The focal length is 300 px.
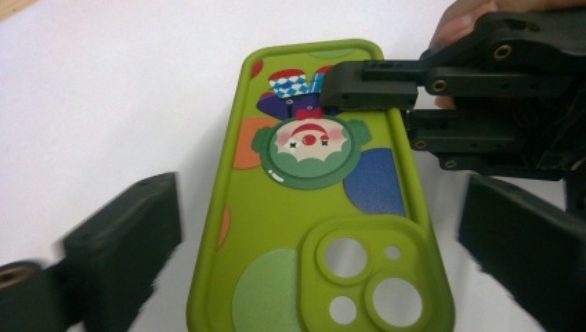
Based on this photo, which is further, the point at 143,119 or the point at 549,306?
the point at 143,119

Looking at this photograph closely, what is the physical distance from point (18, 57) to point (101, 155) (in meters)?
0.137

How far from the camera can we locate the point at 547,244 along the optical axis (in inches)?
2.41

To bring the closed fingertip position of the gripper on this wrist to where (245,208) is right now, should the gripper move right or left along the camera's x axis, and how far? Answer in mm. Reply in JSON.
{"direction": "left", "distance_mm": 26}

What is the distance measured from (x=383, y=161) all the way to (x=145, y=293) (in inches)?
3.54

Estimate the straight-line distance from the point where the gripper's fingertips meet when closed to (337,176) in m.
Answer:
0.010

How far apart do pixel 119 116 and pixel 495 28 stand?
0.791ft

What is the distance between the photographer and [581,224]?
59mm

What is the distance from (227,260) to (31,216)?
0.166m

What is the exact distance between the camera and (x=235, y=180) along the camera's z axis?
11.5cm

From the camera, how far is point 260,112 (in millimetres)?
140

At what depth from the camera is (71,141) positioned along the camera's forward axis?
215 millimetres

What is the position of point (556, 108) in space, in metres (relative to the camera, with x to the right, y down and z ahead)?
(0.107, -0.023, 0.121)

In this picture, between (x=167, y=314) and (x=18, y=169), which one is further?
(x=18, y=169)

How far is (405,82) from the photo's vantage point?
0.411 feet

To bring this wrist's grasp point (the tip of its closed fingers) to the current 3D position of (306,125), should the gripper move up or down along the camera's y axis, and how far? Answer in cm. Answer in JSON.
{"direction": "up", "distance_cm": 2.6}

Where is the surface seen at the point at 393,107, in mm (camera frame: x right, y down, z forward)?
(43, -25, 127)

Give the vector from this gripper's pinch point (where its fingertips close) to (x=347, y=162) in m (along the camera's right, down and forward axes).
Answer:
(0.012, -0.009, 0.007)

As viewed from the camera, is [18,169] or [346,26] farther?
[346,26]

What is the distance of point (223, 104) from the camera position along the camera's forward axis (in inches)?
9.69

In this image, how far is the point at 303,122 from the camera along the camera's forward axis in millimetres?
137

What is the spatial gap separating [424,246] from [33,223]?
0.721ft

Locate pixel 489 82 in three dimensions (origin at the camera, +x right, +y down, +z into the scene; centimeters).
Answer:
(7.3, -3.1, 11.1)

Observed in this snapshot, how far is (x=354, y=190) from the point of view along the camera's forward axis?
0.113 meters

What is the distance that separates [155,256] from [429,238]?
0.258 feet

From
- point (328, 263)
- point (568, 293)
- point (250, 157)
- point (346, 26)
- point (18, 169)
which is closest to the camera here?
point (568, 293)

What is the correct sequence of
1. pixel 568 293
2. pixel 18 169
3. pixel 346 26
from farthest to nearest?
pixel 346 26 > pixel 18 169 > pixel 568 293
